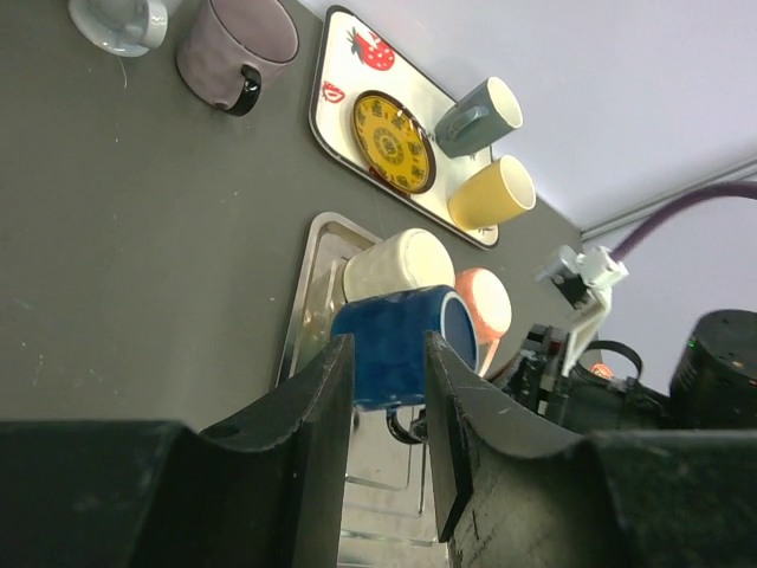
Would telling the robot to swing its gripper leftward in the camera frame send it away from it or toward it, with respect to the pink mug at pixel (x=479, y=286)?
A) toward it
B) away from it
B) away from it
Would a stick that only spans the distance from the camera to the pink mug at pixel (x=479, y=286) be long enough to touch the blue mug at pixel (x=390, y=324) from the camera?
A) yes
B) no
A) yes
